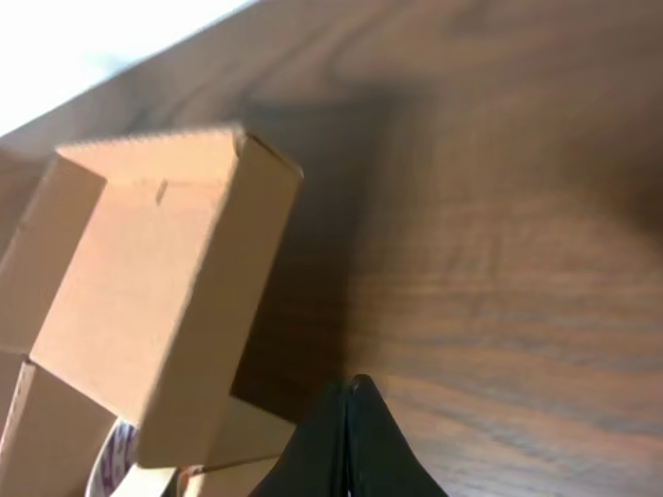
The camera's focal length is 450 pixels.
Question: The spot at pixel [192, 246] is it farther from camera than the spot at pixel [60, 336]? Write 1 for yes and 0 for no.
Answer: 0

Question: Which is nearest the camera out of the spot at pixel [112, 378] and the spot at pixel [406, 71]?
Answer: Pretty sure it's the spot at pixel [112, 378].

Question: Depth to the spot at pixel [455, 127], please.
Answer: 10.2 inches from the camera.

Question: How far is the spot at pixel [278, 325] from where the picture was taken?
Answer: Approximately 12.1 inches.

